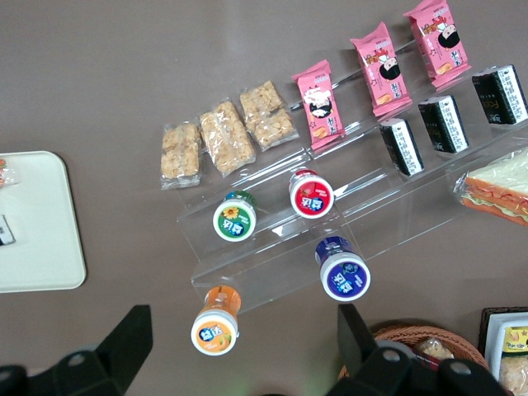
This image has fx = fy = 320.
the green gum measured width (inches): 2.2
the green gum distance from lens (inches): 16.3
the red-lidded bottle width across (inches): 2.2
